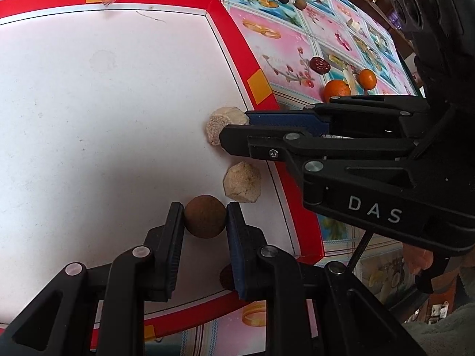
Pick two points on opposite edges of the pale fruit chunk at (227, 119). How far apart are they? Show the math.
True size ≈ 2.7 cm
Opposite edges: (207, 135), (240, 110)
Size in the image = √((240 - 207)² + (135 - 110)²) = 41 px
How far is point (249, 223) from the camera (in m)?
0.142
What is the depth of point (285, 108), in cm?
20.2
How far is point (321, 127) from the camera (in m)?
0.121
